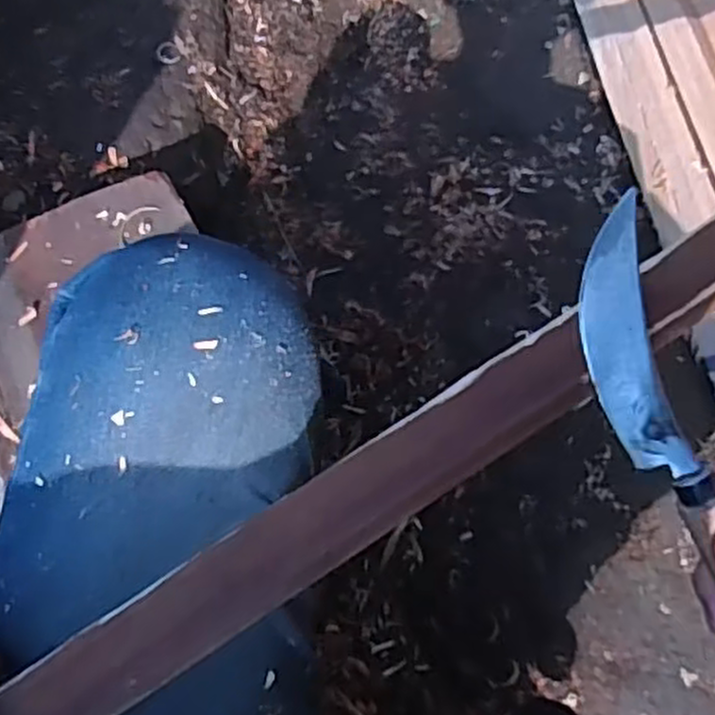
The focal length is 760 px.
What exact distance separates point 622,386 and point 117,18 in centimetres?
91.1

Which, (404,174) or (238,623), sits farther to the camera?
(404,174)

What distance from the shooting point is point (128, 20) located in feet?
3.173

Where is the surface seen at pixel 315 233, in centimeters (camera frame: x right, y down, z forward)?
(-5.7, -16.8, 101.1)

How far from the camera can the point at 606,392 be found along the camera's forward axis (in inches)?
12.30

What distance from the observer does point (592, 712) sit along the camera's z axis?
0.867 metres

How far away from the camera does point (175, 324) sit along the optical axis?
284 mm

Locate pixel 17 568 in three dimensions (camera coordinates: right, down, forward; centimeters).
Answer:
(-13.9, 8.6, 30.6)

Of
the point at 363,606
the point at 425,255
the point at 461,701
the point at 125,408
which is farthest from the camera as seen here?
the point at 425,255

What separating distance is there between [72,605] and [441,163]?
81.4 cm

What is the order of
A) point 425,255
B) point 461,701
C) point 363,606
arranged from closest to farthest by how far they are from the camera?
point 363,606 → point 461,701 → point 425,255

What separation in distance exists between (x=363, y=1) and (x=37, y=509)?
97.7 cm

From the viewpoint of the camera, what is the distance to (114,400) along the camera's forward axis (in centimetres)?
28.0

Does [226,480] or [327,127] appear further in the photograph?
[327,127]

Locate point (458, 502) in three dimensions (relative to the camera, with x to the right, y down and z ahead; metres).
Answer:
(0.119, 0.172, 0.950)

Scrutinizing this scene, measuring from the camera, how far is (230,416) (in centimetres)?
28.8

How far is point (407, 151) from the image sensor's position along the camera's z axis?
1023mm

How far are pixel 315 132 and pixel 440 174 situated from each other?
0.185 metres

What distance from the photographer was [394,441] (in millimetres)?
312

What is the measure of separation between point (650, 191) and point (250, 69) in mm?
544

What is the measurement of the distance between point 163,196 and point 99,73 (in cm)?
28.2

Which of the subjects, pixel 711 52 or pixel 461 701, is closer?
pixel 711 52

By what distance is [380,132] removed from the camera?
1.037 metres
